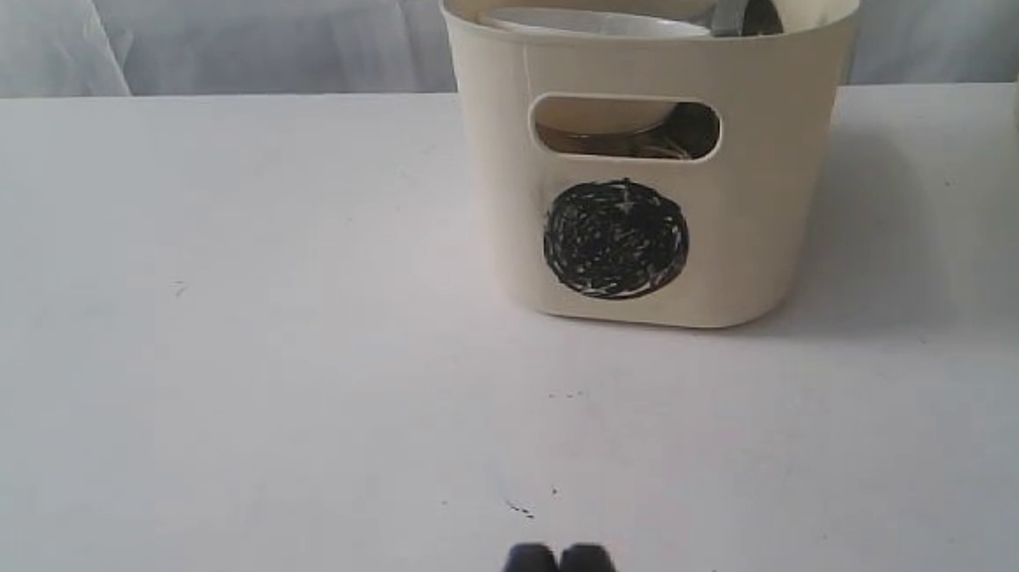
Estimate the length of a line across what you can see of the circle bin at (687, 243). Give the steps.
Physical size ≈ 15.3 cm
Edge pixels: (472, 160), (822, 160)
Apparent size = 822 - 472 = 350 px
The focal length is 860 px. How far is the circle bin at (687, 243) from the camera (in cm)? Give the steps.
Distance from the camera = focal length * physical size / apparent size = 860 * 15.3 / 350 = 37.6 cm
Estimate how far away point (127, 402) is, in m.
0.40
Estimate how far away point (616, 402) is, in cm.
38.3
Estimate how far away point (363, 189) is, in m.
0.56
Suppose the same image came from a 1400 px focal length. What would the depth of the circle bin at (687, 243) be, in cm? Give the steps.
Distance from the camera = focal length * physical size / apparent size = 1400 * 15.3 / 350 = 61.2 cm
